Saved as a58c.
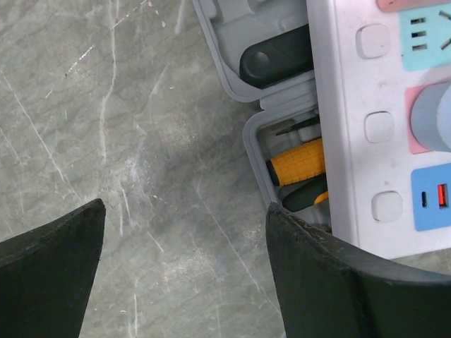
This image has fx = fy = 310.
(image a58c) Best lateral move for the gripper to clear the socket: left.
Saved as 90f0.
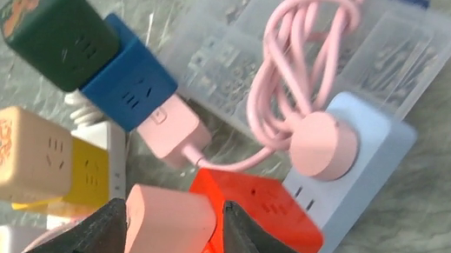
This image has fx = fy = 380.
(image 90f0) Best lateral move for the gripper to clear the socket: right.
